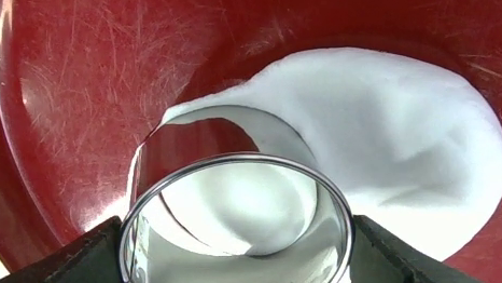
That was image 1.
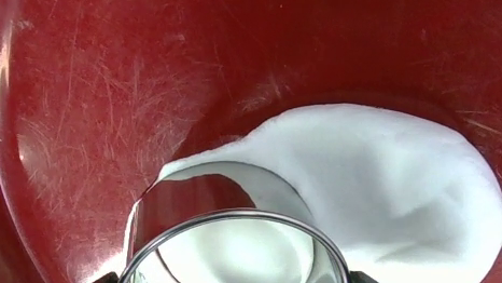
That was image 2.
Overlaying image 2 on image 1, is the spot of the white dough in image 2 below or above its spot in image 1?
below
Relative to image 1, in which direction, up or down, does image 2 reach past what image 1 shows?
up
